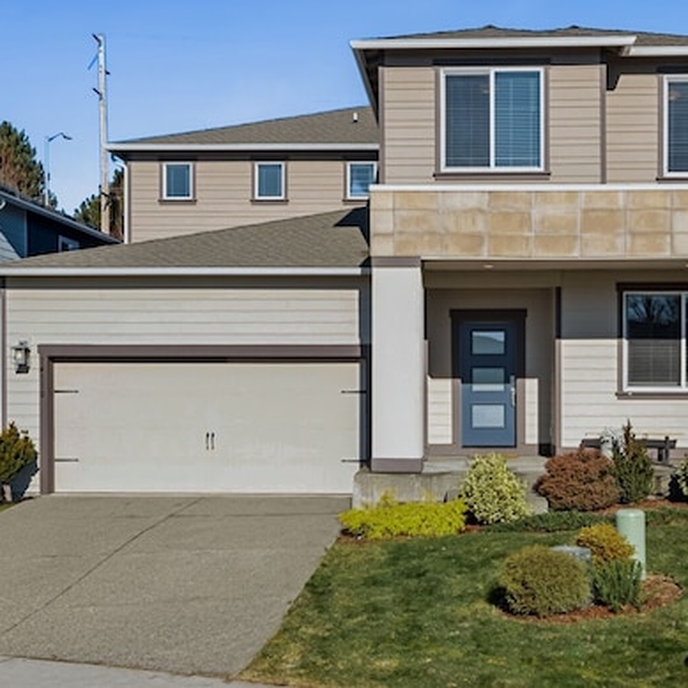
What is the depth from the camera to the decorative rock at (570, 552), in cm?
777.7
